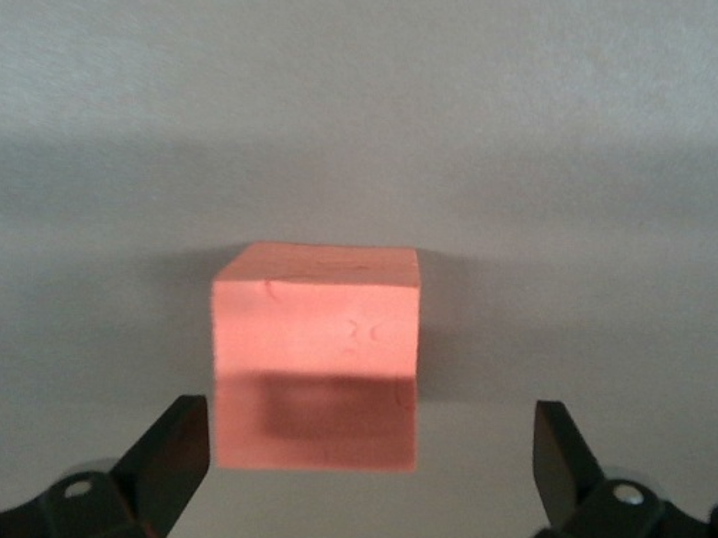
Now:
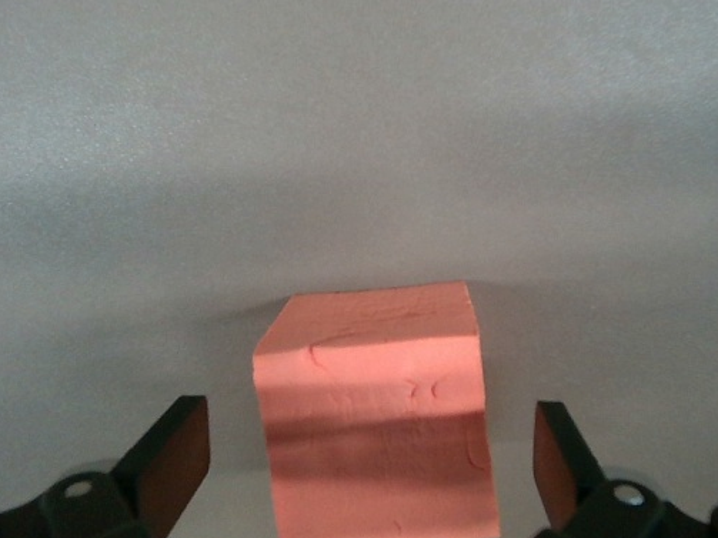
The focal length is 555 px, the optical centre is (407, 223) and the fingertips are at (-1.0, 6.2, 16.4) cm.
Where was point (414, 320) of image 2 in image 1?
[364, 271]
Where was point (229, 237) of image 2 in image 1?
[202, 180]
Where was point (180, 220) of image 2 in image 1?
[158, 158]
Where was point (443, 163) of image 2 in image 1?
[410, 137]
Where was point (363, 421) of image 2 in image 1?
[306, 353]
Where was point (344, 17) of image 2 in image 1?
out of view
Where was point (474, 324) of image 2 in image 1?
[416, 280]
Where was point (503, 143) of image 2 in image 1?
[467, 127]
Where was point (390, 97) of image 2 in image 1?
[369, 70]
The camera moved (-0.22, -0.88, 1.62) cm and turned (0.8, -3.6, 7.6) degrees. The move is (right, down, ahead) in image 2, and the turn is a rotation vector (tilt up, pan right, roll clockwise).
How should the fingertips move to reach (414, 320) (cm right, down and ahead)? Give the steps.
Same point in image 1: (364, 271)
Lens distortion: small
With the camera's turn undone = (364, 271) rotated by (-0.8, 3.6, -7.6) degrees = (406, 282)
Shift in y = 282 - 320 = -38 px
Pixels from centre = 282 - 223 = 59 px
Depth = (focal length × move down - pixels from centre × move ahead) / shift = (555 × (-0.88) - 59 × 1.62) / (-38) = (-488.4 - 95.58) / (-38) = -583.98 / (-38) = 15.4 cm
Right of the camera = (x - centre x) × depth / focal length = (414 - 407) × 15.4 / 555 = 0.2 cm
Down from the camera = (y - centre y) × depth / focal length = (320 - 223) × 15.4 / 555 = 2.7 cm
Offset = (right, down, depth) - fingertips = (0.2, 2.7, 15.4) - (-1.0, 6.2, 16.4) = (1.2, -3.5, -1.0) cm
Between the fingers? no
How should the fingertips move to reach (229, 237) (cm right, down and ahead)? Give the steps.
Same point in image 1: (202, 180)
Lens distortion: small
With the camera's turn undone = (202, 180) rotated by (-0.8, 3.6, -7.6) degrees = (238, 213)
Shift in y = 213 - 237 = -24 px
Pixels from centre = 213 - 223 = -10 px
Depth = (focal length × move down - pixels from centre × move ahead) / shift = (555 × (-0.88) - (-10) × 1.62) / (-24) = (-488.4 - (-16.2)) / (-24) = -472.2 / (-24) = 19.7 cm
Right of the camera = (x - centre x) × depth / focal length = (229 - 407) × 19.7 / 555 = -6.3 cm
Down from the camera = (y - centre y) × depth / focal length = (237 - 223) × 19.7 / 555 = 0.5 cm
Offset = (right, down, depth) - fingertips = (-6.3, 0.5, 19.7) - (-1.0, 6.2, 16.4) = (-5.3, -5.7, 3.3) cm
Between the fingers? no
